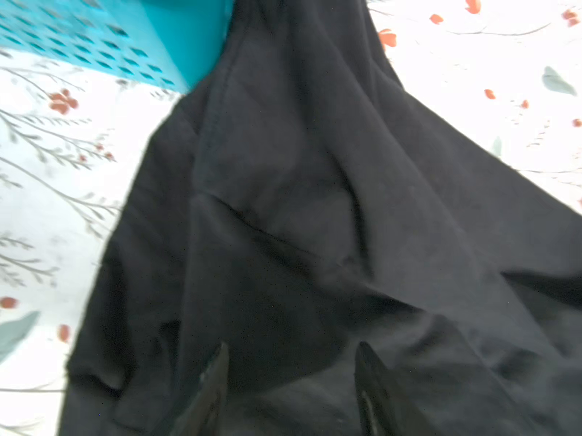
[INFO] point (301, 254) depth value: 12 cm
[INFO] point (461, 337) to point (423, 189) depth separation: 2 cm
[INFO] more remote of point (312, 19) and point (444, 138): point (444, 138)
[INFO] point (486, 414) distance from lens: 13 cm
